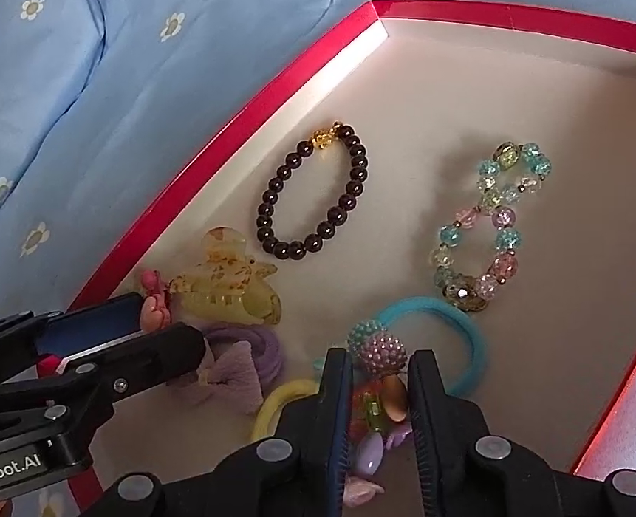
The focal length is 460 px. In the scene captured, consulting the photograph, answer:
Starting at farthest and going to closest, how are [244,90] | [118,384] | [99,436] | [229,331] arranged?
[244,90]
[99,436]
[229,331]
[118,384]

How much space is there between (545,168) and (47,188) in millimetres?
518

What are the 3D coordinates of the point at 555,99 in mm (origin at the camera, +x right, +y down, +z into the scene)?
(102, -69, 169)

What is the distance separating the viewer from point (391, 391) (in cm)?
11.7

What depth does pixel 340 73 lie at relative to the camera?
0.827ft

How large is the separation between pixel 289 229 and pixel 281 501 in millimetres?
141

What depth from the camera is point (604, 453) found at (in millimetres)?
96

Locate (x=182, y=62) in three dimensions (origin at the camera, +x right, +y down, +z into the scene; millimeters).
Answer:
(-145, -201, 429)

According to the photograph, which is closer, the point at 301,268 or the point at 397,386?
the point at 397,386

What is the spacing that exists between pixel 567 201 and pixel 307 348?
4.24 inches

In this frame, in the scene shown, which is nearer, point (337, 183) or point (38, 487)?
point (38, 487)

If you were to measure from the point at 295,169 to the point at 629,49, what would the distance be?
170mm

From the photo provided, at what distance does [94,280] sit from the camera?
8.43 inches

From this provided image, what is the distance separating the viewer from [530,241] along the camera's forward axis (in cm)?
14.2

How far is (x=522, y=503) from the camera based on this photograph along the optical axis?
60 millimetres

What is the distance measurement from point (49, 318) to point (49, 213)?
0.294 m

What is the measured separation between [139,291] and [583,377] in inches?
7.91

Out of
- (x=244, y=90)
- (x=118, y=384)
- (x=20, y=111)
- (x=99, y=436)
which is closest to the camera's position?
(x=118, y=384)

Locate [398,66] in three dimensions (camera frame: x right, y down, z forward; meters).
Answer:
(0.043, -0.107, 0.234)

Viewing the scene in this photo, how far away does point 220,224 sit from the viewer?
228 mm

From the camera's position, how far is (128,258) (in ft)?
0.728

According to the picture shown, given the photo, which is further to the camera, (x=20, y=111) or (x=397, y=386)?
(x=20, y=111)

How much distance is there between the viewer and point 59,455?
103mm
